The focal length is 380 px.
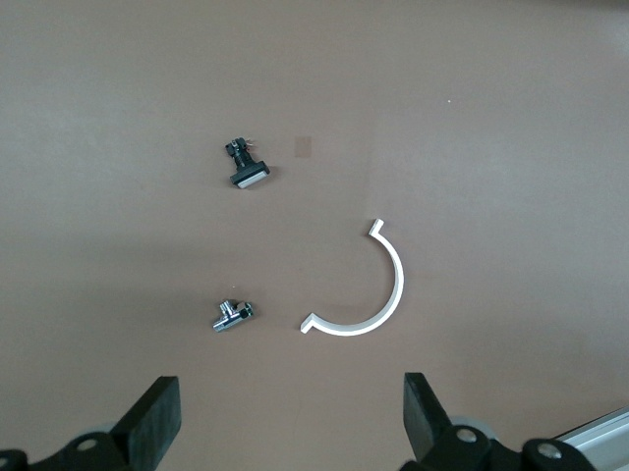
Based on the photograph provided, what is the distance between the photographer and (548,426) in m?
0.58

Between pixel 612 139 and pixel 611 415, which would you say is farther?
pixel 611 415

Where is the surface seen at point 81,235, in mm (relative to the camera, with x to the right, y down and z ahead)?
(-337, -5, 539)

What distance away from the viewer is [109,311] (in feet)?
1.81

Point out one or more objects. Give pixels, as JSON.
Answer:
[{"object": "white C-shaped ring", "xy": [399, 282]}]

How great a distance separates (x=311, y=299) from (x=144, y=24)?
0.44 meters

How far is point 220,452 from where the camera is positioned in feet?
1.90

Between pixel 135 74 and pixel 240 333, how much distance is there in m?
0.39

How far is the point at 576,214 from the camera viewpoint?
1.799 ft

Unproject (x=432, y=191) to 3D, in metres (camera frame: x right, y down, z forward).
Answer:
(0.164, -0.068, 0.542)

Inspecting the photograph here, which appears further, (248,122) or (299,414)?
(299,414)

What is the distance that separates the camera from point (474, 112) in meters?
0.53

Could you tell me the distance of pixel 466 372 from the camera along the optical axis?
0.57 metres

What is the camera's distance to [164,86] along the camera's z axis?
0.52m

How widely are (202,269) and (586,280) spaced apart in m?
0.56

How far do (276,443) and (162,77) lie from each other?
559mm

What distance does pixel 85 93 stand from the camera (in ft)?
1.70
